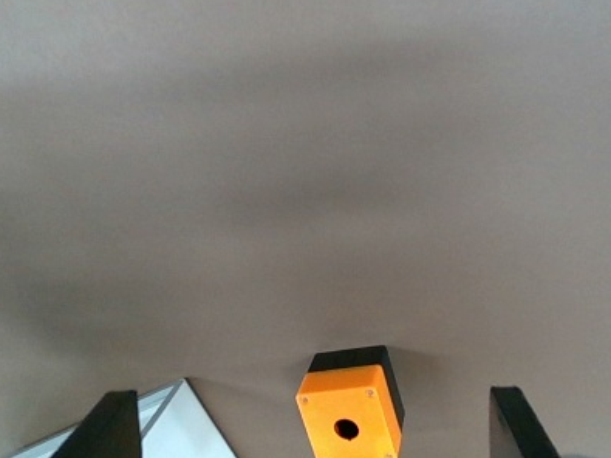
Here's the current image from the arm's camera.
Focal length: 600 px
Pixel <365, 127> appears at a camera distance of 477 millimetres.
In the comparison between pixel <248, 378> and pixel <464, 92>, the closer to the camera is pixel <464, 92>.
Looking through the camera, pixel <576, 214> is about 456 millimetres away.
